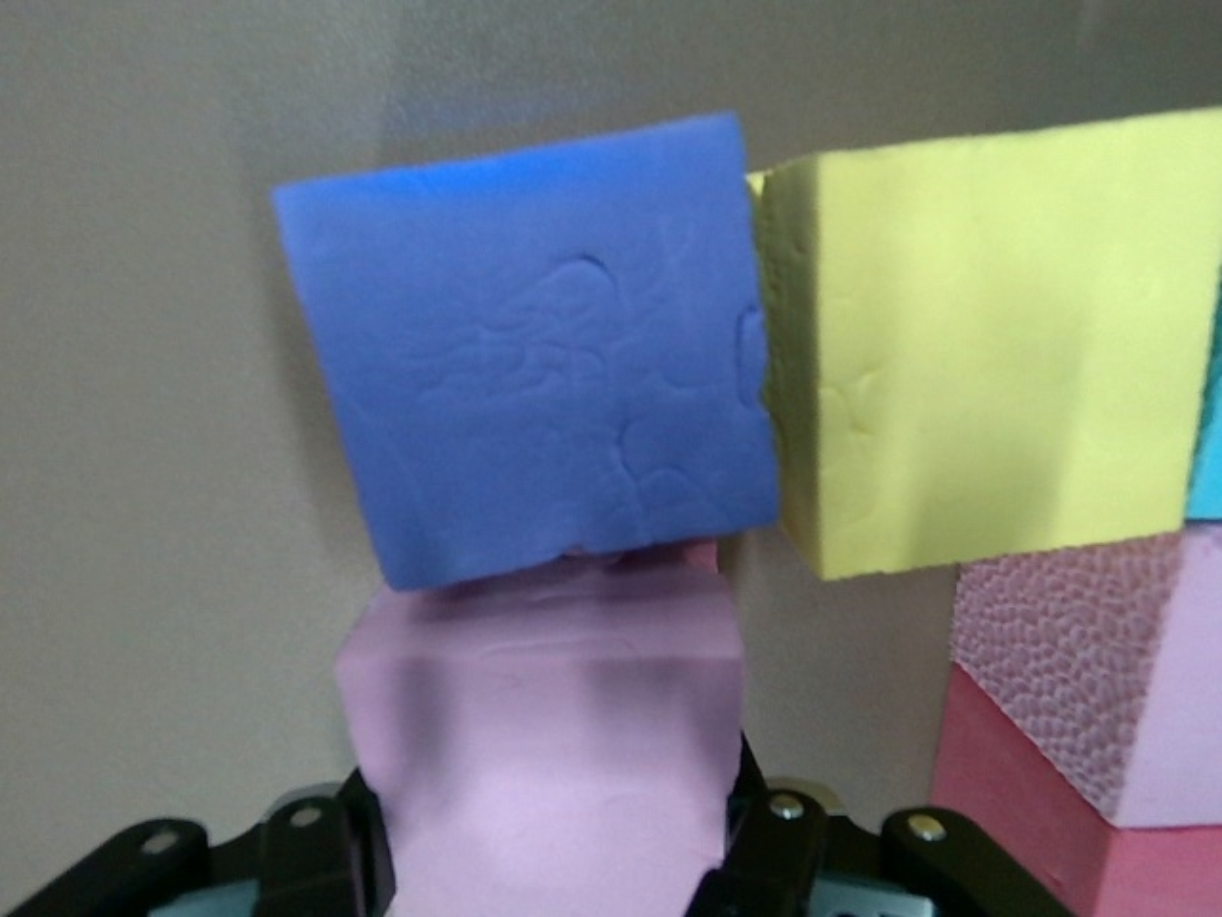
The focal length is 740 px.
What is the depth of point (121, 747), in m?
0.181
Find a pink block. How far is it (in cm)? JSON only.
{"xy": [545, 715], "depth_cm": 11.0}
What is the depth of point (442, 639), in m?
0.109
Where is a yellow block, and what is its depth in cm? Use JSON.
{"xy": [990, 304], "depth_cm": 10.0}
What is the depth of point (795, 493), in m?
0.117
